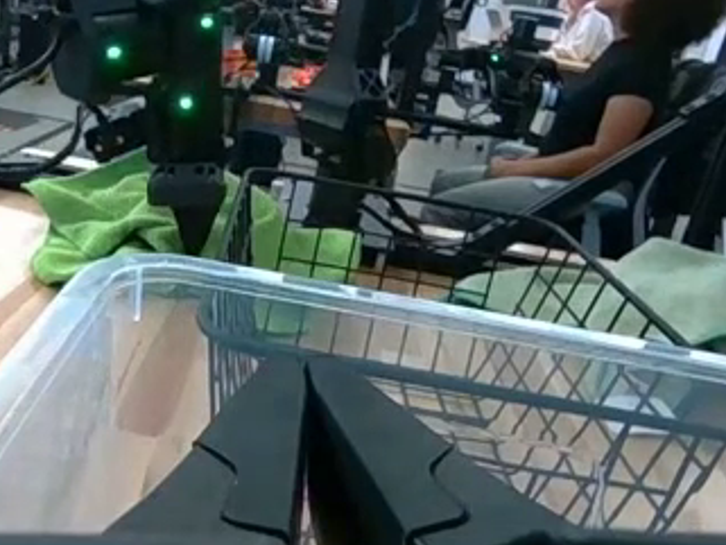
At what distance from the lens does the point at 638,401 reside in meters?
0.278

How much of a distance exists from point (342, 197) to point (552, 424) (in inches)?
19.32

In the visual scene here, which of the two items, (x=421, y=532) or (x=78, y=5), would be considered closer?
(x=421, y=532)

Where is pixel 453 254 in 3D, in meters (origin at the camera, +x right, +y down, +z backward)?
(0.090, -0.019, -0.790)

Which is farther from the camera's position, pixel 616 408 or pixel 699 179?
pixel 699 179

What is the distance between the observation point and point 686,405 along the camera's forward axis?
279 millimetres

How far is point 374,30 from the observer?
69.5 cm

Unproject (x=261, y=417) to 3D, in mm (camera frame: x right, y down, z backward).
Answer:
(-11, 16, -80)

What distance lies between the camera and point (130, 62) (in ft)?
1.607

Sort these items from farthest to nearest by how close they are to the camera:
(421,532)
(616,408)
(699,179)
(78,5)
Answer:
1. (699,179)
2. (78,5)
3. (616,408)
4. (421,532)

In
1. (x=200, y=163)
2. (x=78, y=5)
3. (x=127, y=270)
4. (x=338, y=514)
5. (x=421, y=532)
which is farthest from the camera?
(x=200, y=163)

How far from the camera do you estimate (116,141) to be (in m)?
0.556

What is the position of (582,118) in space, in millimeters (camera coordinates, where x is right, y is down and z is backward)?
(622, -448, -2248)

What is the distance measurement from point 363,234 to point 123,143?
0.273 metres

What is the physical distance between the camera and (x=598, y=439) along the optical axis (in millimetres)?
283

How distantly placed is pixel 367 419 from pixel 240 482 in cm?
2.0

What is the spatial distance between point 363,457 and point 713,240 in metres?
0.801

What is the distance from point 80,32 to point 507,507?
48.5 centimetres

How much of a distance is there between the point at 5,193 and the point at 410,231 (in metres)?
0.439

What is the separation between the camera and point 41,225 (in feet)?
2.234

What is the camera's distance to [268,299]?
0.852 feet

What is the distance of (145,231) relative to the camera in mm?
550

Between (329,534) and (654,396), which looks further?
(654,396)
